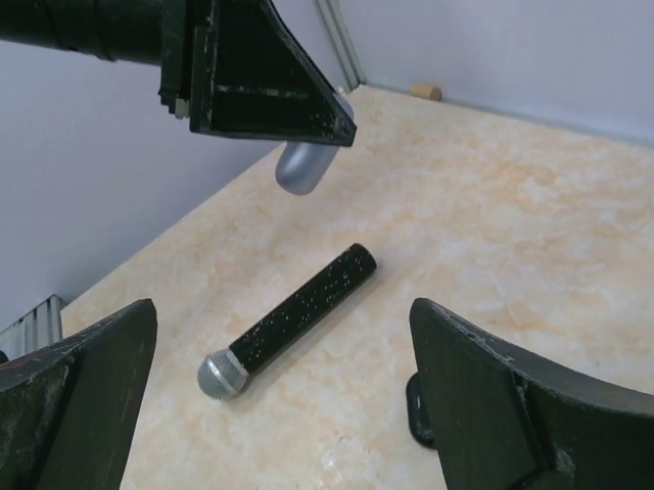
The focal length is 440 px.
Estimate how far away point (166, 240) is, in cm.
77.8
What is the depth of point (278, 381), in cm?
46.4
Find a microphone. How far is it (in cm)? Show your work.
Location: (227, 368)
Endpoints: (202, 390), (374, 259)
Apparent size = √((374 - 202)² + (390 - 259)²) = 216 px
Physical size ≈ 23.1 cm
Depth = focal length · physical size / apparent size = 440 · 23.1 / 216 = 47.1 cm
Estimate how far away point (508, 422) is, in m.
0.082
